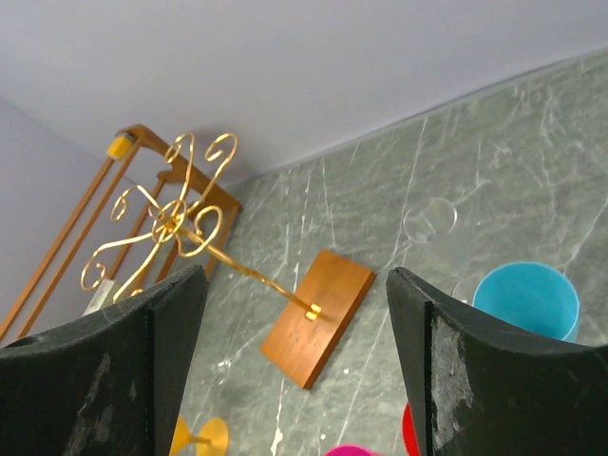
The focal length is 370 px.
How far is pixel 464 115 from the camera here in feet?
2.274

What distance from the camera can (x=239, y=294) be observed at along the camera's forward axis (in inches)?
30.55

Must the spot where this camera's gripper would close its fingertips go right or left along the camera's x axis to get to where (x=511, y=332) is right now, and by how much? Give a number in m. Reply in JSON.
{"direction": "right", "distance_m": 0.045}

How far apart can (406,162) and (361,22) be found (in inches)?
10.14

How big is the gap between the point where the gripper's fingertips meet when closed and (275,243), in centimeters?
65.2

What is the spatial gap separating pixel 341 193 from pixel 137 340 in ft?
2.257

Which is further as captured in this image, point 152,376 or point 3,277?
point 3,277

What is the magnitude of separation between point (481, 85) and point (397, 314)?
703mm

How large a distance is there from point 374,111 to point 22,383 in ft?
2.595

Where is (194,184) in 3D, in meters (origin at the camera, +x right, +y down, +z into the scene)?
(-0.263, -0.091, 0.839)

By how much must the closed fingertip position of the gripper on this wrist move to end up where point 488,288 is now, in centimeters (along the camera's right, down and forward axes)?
(17.3, 4.3, 20.6)

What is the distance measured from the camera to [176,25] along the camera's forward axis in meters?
0.662

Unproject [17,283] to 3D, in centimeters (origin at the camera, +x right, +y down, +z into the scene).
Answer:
(-62.2, 12.3, 78.2)

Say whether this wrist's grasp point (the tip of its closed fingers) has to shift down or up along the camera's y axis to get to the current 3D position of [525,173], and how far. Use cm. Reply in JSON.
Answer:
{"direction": "up", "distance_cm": 9.6}

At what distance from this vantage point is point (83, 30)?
68.5 cm

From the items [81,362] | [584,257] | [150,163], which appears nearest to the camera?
[81,362]

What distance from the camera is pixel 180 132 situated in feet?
2.933

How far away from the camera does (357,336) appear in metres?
0.579

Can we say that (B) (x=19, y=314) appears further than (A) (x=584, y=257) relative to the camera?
Yes

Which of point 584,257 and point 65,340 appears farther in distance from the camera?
point 584,257

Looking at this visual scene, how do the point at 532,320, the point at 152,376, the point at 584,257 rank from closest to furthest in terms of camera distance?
the point at 152,376 < the point at 532,320 < the point at 584,257

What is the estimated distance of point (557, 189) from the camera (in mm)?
527

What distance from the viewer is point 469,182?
611mm

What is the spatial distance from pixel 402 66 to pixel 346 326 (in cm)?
47.7

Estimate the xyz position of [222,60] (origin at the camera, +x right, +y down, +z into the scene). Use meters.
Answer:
(-0.170, -0.317, 0.714)

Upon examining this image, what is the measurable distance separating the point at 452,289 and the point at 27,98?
0.979m

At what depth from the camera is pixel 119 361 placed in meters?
0.083
